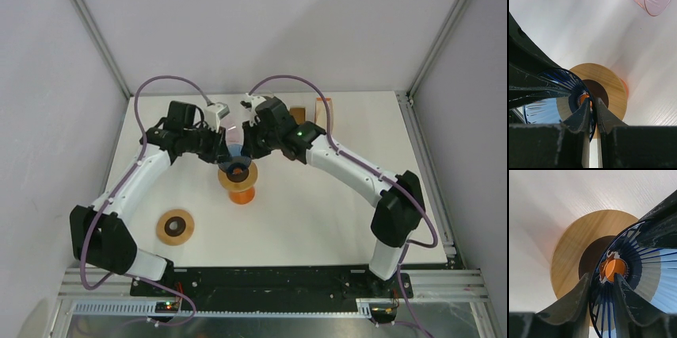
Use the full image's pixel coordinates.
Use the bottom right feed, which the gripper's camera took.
Question: What's the lateral misalignment of the dripper near column 670, row 277 relative to the jaws? Answer in a sentence.
Answer: I need to move sideways to line up with the dripper near column 670, row 277, and the move is 0.054 m to the right.

Question: Ignoring left-right and up-down, how far ahead of the fingers along the gripper's pointing direction is the dripper near column 670, row 277? Answer in a sentence.
Answer: In the gripper's forward direction, the gap from the tips to the dripper near column 670, row 277 measures 0.005 m.

